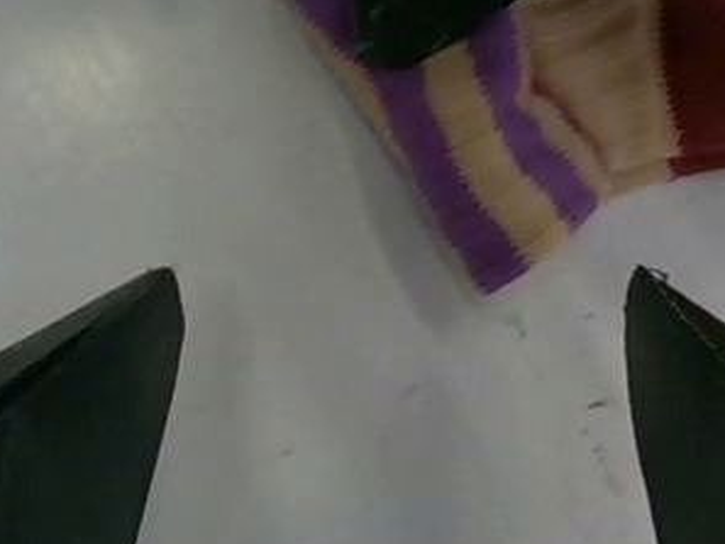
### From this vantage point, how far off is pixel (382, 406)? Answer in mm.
About 213 millimetres

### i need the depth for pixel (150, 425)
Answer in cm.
About 14.1 centimetres

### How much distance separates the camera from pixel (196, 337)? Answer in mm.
About 200 millimetres

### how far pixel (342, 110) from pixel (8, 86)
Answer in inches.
About 2.7 inches

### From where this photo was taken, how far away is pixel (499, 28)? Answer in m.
About 0.184 metres

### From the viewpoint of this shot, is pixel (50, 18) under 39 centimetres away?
Yes

